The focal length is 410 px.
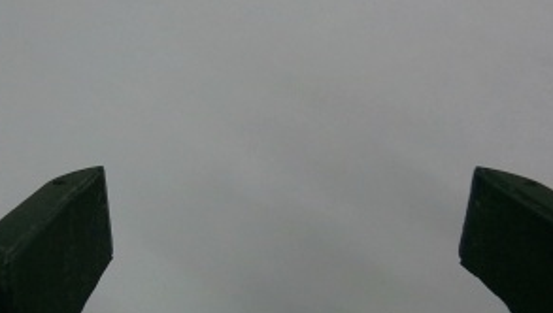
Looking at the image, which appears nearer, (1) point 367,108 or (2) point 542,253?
(2) point 542,253

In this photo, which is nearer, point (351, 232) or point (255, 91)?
point (351, 232)

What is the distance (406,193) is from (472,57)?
0.107 meters

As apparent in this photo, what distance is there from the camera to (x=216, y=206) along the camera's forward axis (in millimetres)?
182

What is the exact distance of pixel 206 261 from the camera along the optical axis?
0.168 m

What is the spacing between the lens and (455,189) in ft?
0.650

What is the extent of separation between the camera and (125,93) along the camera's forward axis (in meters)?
0.212

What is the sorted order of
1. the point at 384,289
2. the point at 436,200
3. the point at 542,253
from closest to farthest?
the point at 542,253, the point at 384,289, the point at 436,200

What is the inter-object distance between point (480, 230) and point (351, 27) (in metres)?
0.188

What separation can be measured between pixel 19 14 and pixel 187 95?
123 millimetres

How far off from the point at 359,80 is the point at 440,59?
0.175 feet

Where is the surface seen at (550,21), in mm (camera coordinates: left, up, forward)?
(-174, 86, 271)

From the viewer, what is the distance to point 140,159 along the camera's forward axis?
191 millimetres

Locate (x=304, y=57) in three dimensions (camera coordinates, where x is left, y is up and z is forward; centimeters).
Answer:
(-1.6, 5.7, 23.6)

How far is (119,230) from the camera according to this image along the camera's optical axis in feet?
0.562

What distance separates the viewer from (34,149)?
0.619 feet

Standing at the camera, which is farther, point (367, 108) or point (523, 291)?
point (367, 108)

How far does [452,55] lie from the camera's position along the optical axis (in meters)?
0.247

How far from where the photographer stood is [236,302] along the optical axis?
161 millimetres

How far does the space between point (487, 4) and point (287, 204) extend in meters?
0.201

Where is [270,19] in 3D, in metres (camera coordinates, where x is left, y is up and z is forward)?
(0.004, 0.084, 0.252)

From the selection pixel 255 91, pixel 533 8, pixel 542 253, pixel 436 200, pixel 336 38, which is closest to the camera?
pixel 542 253

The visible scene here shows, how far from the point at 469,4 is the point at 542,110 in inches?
3.48
